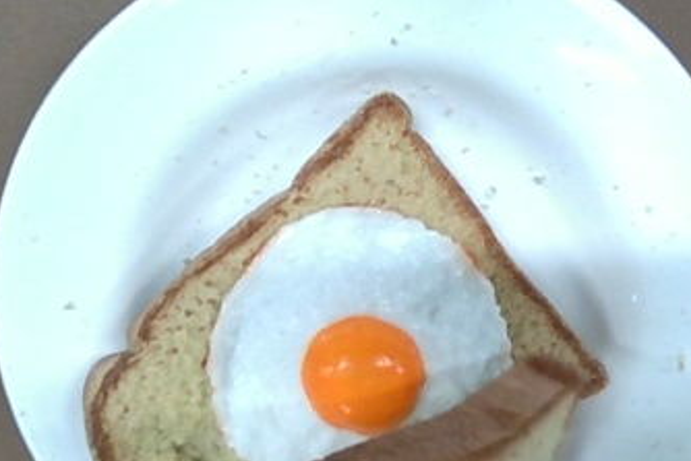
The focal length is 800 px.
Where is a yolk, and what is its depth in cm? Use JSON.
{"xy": [363, 375], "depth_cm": 22.0}
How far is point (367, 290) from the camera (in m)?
0.229
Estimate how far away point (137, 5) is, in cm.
20.1
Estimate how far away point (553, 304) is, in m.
0.268
